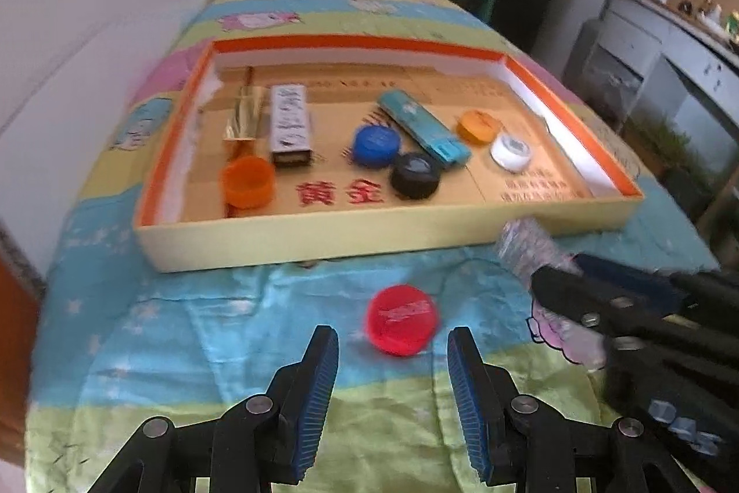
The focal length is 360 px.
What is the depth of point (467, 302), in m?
0.169
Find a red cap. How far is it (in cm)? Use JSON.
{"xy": [401, 319], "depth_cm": 14.6}
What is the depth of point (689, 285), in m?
0.111
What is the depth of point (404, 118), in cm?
24.0
